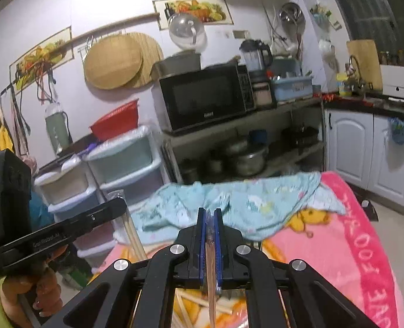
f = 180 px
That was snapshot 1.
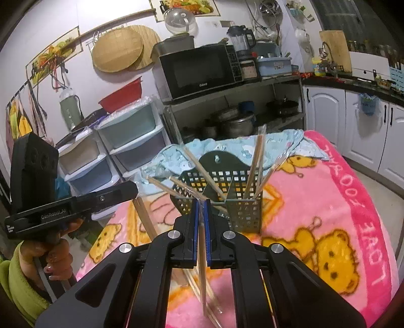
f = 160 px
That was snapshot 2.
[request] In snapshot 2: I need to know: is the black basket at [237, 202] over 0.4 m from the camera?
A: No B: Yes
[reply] A
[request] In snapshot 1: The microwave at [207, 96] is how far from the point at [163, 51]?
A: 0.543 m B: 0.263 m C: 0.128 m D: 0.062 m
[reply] A
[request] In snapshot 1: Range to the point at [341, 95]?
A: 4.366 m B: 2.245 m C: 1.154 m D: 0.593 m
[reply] C
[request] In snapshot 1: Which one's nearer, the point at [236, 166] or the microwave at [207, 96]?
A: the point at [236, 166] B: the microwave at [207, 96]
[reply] B
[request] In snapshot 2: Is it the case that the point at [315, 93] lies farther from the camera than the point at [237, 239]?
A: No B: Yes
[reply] B
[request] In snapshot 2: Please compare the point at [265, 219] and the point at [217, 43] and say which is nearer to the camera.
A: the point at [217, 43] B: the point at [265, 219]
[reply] B
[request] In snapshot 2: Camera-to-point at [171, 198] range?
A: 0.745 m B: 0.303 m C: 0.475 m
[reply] B
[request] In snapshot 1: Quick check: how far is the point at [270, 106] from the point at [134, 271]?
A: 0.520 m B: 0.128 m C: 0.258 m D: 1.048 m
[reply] D
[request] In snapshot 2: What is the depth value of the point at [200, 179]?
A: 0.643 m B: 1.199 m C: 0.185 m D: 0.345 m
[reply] D
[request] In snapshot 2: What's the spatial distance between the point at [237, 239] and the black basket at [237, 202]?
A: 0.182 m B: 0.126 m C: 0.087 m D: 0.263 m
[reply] A
